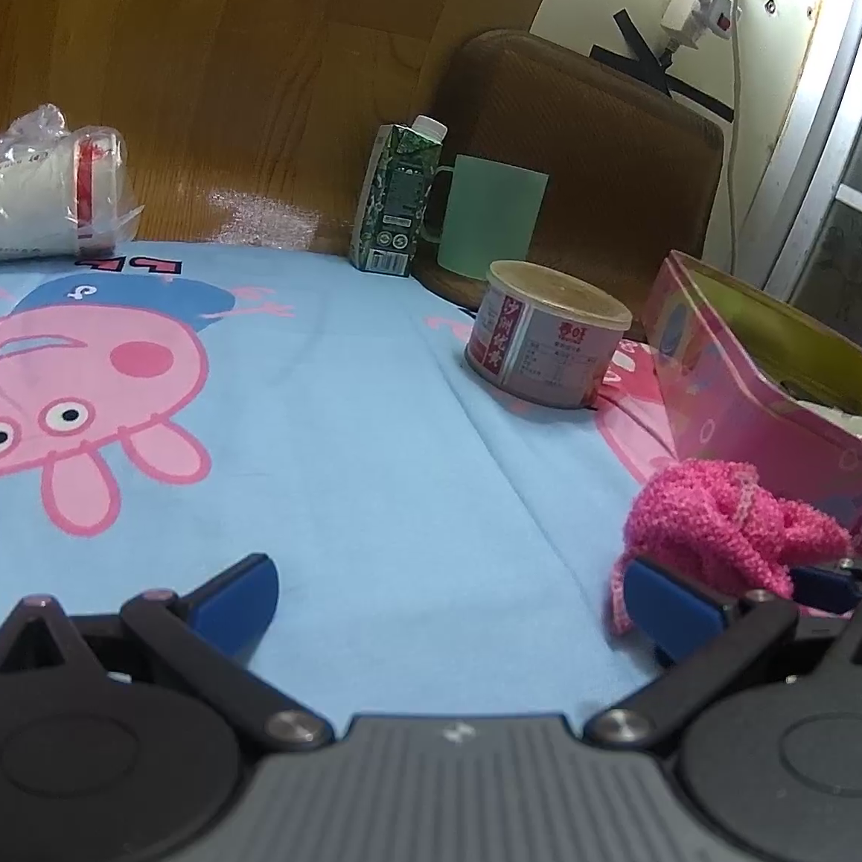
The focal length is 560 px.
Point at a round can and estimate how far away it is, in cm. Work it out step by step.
Location: (546, 334)
Endpoints: (479, 311), (609, 361)
Size in pixels = √((609 - 479)² + (361 - 311)²) = 139 px
Real size ≈ 7.5 cm
Depth = focal length × real size / size in pixels = 560 × 7.5 / 139 = 30.2 cm
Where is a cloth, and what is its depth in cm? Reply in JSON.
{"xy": [703, 519], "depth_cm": 16.7}
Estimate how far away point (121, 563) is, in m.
0.138
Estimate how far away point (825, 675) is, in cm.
6.0
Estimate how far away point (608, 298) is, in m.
0.323
